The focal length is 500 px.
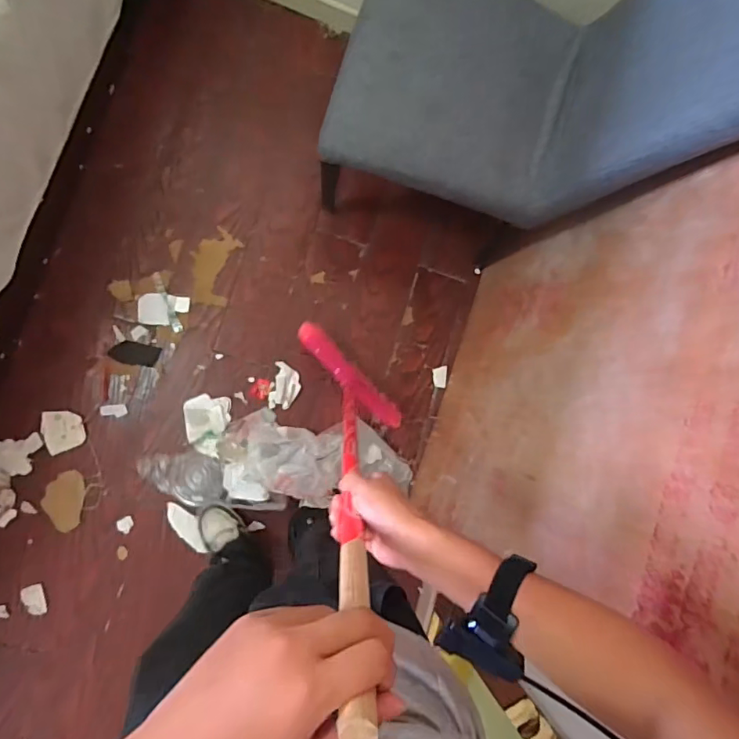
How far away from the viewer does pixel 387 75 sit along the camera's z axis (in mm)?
933

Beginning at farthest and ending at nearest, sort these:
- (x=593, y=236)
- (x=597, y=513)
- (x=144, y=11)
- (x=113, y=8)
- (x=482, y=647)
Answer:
(x=144, y=11), (x=113, y=8), (x=593, y=236), (x=597, y=513), (x=482, y=647)

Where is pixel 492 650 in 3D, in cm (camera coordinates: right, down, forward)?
(10.6, 24.3, 43.3)

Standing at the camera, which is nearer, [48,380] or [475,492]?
[475,492]

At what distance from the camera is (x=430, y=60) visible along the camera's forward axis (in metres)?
0.958

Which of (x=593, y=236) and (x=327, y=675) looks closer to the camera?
(x=327, y=675)

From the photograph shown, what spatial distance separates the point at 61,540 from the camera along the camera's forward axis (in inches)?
47.26

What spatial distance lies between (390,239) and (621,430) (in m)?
0.887

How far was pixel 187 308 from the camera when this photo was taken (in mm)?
1278

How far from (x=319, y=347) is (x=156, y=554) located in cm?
64.9

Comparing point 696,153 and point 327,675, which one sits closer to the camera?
point 327,675

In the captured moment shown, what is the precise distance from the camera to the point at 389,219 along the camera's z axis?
54.79 inches

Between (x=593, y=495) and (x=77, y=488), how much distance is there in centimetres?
115.2

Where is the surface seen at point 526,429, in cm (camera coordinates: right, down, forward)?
(30.2, 11.5, 96.2)

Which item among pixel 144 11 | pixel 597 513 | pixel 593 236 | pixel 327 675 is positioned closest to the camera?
pixel 327 675

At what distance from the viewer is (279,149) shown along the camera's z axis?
1.392m

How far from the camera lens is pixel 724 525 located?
0.538m

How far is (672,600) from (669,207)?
1.945ft

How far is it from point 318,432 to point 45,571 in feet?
2.377

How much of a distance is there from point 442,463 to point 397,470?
0.438 ft

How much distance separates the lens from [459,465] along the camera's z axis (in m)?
1.166

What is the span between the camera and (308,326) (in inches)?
47.40

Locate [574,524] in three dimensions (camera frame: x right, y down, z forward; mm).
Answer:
(304, 231, 744)
